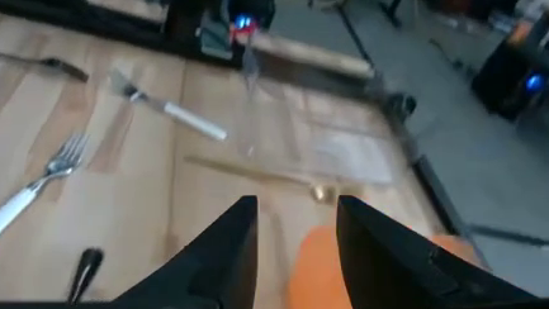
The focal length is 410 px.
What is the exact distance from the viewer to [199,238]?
0.256 ft

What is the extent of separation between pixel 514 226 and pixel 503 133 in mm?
1196

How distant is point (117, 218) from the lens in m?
0.381

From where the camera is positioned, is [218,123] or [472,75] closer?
[218,123]

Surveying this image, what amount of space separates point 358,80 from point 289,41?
0.174m

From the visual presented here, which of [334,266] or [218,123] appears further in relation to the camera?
[218,123]

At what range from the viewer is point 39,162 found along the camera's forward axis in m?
0.398

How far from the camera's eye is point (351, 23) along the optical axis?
4076 millimetres

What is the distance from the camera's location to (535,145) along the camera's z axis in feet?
10.663

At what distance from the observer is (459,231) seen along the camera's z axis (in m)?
0.519

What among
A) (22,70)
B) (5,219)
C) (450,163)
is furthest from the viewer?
(450,163)

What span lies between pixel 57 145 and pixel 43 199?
7.6 centimetres

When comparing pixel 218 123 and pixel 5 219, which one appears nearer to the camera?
pixel 5 219

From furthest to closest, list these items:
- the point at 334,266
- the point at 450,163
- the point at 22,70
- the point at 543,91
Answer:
the point at 543,91, the point at 450,163, the point at 22,70, the point at 334,266

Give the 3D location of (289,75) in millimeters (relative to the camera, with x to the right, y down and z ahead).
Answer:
(27, -141, 727)

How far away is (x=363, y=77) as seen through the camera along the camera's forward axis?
79.5 cm

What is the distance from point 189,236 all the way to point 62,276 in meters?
0.113

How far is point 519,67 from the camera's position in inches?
131.06

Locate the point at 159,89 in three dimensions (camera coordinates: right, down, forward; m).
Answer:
(-0.160, -0.091, 0.567)

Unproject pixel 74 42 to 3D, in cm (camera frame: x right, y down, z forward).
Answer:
(-29.0, -16.2, 58.5)

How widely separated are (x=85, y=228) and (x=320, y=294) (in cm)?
22.3

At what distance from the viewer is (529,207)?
2.485m

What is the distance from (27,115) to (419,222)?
0.482 meters
